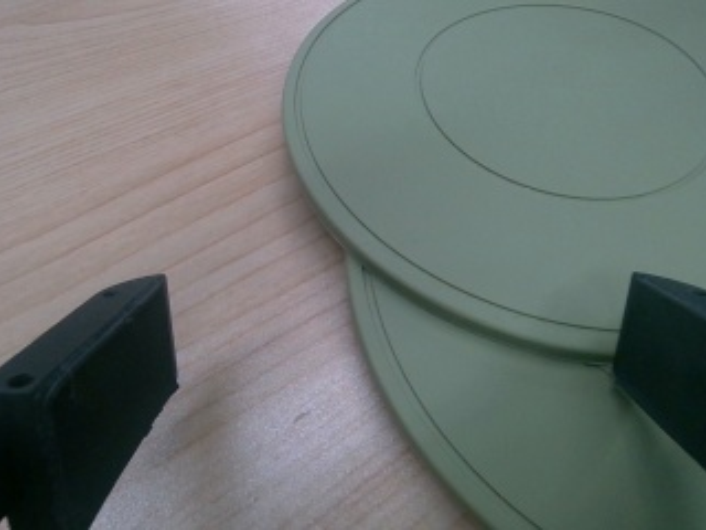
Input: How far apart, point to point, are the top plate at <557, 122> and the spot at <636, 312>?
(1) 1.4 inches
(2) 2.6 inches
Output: (2) 2.6 inches
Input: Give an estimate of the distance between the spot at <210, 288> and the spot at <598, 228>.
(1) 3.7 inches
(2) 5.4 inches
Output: (1) 3.7 inches
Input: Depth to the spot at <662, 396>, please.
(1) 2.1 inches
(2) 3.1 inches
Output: (2) 3.1 inches
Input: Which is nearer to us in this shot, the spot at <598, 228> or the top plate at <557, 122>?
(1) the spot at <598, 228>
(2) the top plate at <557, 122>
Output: (1) the spot at <598, 228>
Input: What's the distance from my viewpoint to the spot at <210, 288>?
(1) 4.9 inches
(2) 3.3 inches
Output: (1) 4.9 inches
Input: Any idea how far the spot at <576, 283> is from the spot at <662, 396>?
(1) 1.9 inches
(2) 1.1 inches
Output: (2) 1.1 inches
